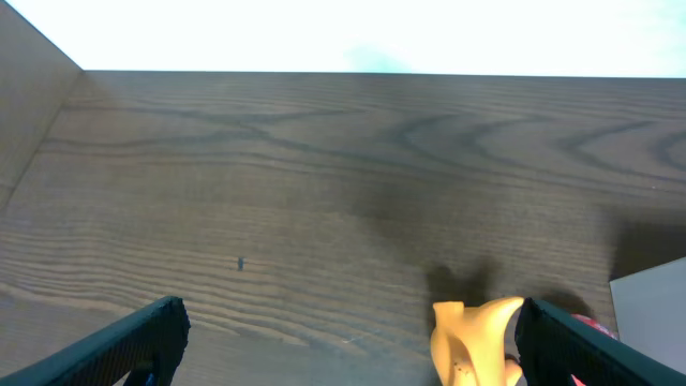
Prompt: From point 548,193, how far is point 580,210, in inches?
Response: It comes to 1.4 in.

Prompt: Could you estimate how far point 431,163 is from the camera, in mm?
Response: Approximately 411 mm.

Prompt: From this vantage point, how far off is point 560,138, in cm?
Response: Roughly 40.1 cm from the viewpoint.

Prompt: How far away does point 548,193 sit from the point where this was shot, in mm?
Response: That's 377 mm.

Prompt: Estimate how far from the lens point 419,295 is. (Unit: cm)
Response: It's about 35.2 cm away.

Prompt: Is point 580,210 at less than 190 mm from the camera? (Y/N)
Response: N.

